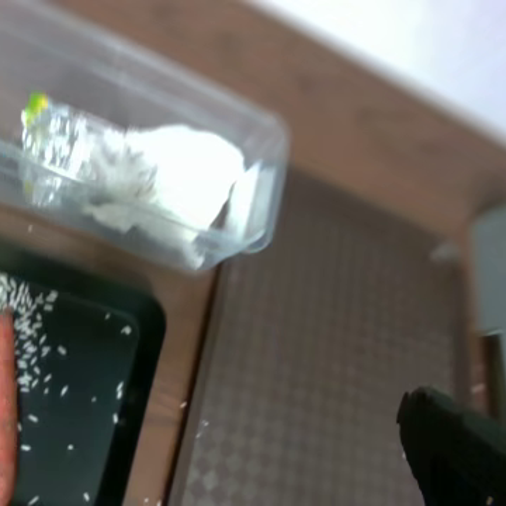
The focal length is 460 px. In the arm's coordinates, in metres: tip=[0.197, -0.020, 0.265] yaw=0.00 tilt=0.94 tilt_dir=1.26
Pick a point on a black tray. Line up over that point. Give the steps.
Black tray: at (62, 472)
Spot straight below the gripper: (39, 442)
Gap right in the image ~ 0.019 m
Gap up in the image ~ -0.020 m
Image right, in the arm's axes = (cos(yaw), sin(yaw)) = (cos(0.00), sin(0.00)) = (1.000, 0.000)
Image up, in the arm's axes = (-sin(yaw), cos(yaw)) = (0.000, 1.000)
Move = gap right * image right + gap up * image up = 0.019 * (1.000, 0.000) + (-0.020) * (0.000, 1.000) = (0.019, -0.020) m
New position = tip + move = (0.197, -0.020) + (0.019, -0.020) = (0.216, -0.040) m
Distance to move = sqrt(0.019**2 + (-0.020)**2) = 0.028 m
Lined up to begin with (within 0.02 m)? 0.028 >= 0.02, so no
